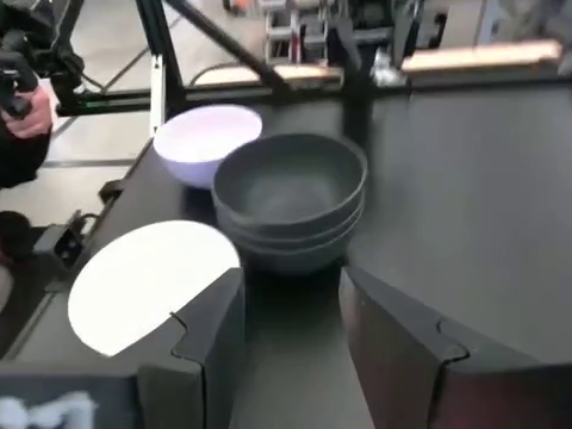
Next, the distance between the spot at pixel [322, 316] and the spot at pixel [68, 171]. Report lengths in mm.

approx. 2160 mm

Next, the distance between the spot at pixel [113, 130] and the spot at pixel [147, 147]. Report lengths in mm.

approx. 2048 mm

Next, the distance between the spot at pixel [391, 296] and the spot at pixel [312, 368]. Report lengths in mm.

approx. 277 mm

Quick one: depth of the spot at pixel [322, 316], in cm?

approx. 37.7 cm

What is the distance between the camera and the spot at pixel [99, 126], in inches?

approx. 99.0 in

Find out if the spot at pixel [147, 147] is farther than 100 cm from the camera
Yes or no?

no

